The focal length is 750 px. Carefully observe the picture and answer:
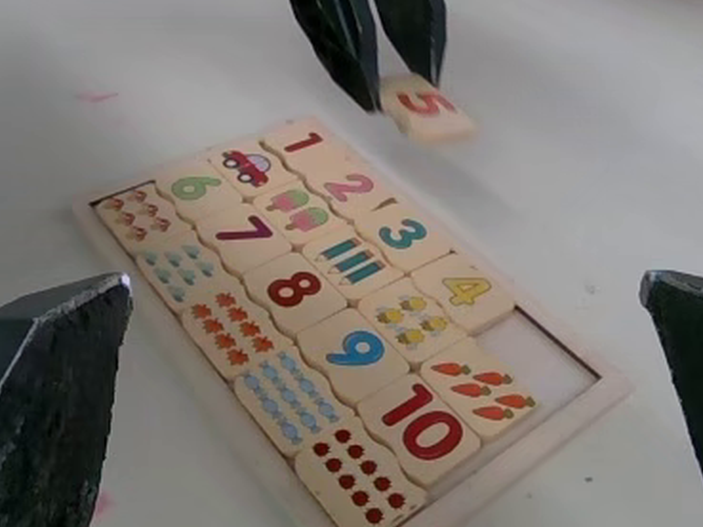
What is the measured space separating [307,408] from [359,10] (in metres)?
0.14

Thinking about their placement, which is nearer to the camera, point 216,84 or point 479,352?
point 479,352

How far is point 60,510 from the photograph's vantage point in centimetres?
7.6

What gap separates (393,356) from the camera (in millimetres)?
268

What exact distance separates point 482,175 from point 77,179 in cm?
18.7

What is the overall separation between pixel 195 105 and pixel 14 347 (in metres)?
0.32

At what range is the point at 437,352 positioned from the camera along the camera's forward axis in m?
0.27

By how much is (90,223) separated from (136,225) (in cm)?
2.0

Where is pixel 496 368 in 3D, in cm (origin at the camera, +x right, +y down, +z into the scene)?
(5.2, 3.8, 27.0)

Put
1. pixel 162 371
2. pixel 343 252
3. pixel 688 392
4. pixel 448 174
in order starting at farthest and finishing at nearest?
pixel 448 174, pixel 343 252, pixel 162 371, pixel 688 392

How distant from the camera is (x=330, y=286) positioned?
289 mm

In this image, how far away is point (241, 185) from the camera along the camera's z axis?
32.7cm

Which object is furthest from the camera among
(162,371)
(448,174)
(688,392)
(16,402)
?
(448,174)

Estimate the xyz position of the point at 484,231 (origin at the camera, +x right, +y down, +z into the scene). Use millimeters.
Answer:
(58, -14, 327)

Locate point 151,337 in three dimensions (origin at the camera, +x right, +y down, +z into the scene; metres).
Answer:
(-0.073, 0.027, 0.266)

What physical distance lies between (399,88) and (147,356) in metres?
0.13

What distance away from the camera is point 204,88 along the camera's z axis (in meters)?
0.39

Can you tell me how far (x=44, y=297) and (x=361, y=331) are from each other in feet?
0.64

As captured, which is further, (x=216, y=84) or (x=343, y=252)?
(x=216, y=84)

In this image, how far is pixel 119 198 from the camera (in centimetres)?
31.5

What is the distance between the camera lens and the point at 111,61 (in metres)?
0.40

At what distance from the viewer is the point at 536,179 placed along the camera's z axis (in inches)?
14.00

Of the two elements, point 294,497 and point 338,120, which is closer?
point 294,497
